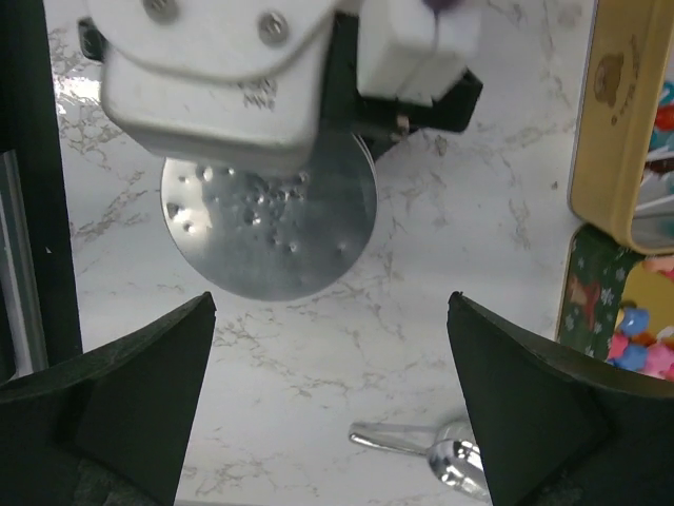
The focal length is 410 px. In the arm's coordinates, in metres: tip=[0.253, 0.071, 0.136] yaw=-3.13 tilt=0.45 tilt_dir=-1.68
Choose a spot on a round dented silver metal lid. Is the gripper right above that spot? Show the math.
Round dented silver metal lid: at (270, 239)
Going straight down, the gripper lands at: (326, 277)
Gap right in the image ≈ -0.022 m
Gap up in the image ≈ 0.017 m
Image right, in the arm's axes = (cos(yaw), sin(yaw)) = (cos(-3.13), sin(-3.13)) = (-1.000, -0.012)
Image up, in the arm's axes = (-sin(yaw), cos(yaw)) = (0.012, -1.000)
Move = gap right × image right + gap up × image up = -0.022 × (-1.000, -0.012) + 0.017 × (0.012, -1.000) = (0.022, -0.017) m
Goal = tip + move = (0.253, 0.071) + (0.022, -0.017) = (0.275, 0.054) m
Length of the move = √(0.022² + (-0.017)²) = 0.028 m
Lined up (within 0.02 m)? 0.028 ≥ 0.02, so no
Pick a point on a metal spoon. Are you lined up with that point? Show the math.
Metal spoon: at (455, 463)
Going straight down, the gripper lands at: (326, 277)
Gap right in the image ≈ 0.105 m
Gap up in the image ≈ -0.209 m
Image right, in the arm's axes = (cos(yaw), sin(yaw)) = (cos(-3.13), sin(-3.13)) = (-1.000, -0.012)
Image up, in the arm's axes = (-sin(yaw), cos(yaw)) = (0.012, -1.000)
Move = gap right × image right + gap up × image up = 0.105 × (-1.000, -0.012) + (-0.209) × (0.012, -1.000) = (-0.108, 0.208) m
Goal = tip + move = (0.253, 0.071) + (-0.108, 0.208) = (0.145, 0.279) m
Length of the move = √((-0.108)² + 0.208²) = 0.234 m
Lined up (within 0.02 m)? 0.234 ≥ 0.02, so no
